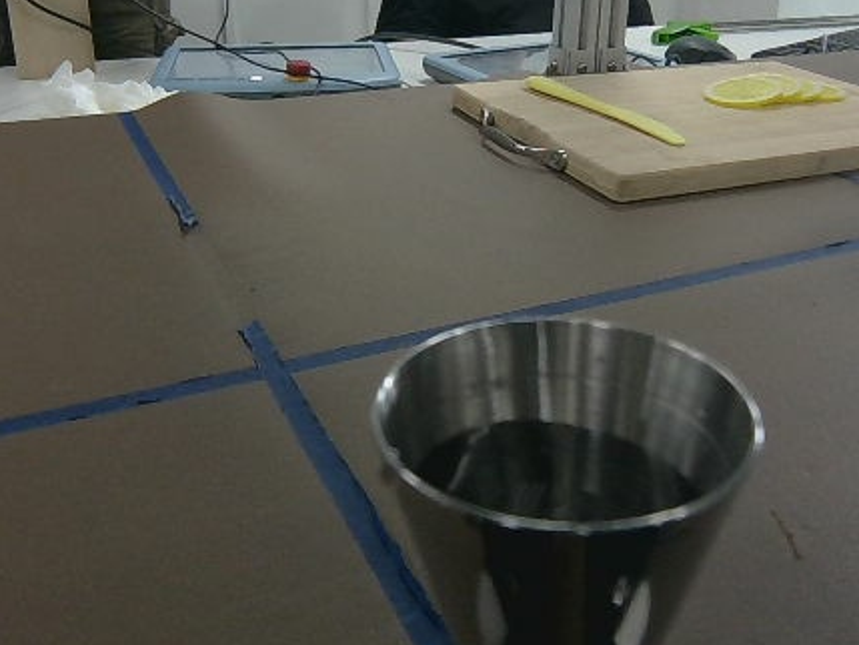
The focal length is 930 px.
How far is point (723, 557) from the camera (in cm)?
27.1
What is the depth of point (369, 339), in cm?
38.4
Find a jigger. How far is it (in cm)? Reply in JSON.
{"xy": [553, 437], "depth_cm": 21.1}
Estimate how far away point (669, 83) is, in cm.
76.0
